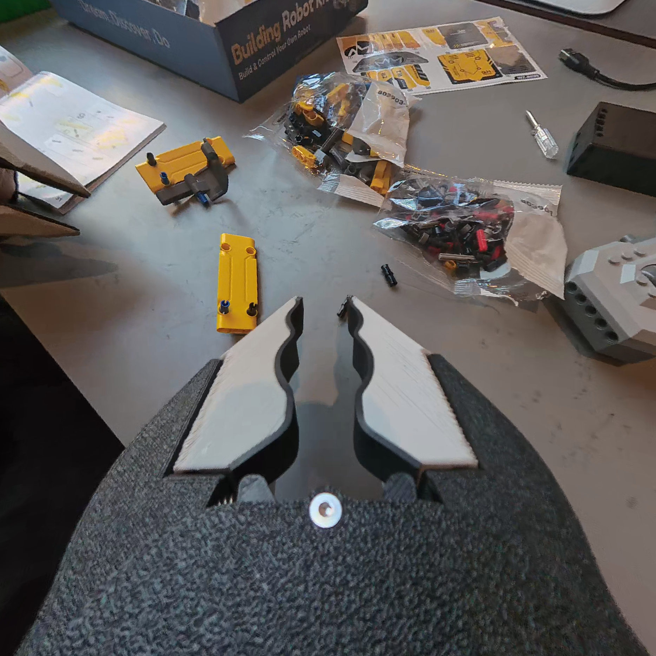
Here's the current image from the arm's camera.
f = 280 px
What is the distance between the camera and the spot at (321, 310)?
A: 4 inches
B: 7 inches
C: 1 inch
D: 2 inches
B
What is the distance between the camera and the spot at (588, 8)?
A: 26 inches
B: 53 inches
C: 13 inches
C
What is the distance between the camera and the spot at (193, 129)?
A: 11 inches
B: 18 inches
A
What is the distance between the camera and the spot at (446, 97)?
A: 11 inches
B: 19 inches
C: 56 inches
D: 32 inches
A
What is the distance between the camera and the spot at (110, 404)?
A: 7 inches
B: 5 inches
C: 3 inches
A
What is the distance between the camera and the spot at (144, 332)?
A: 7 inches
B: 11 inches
A
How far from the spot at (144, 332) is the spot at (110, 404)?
2 inches
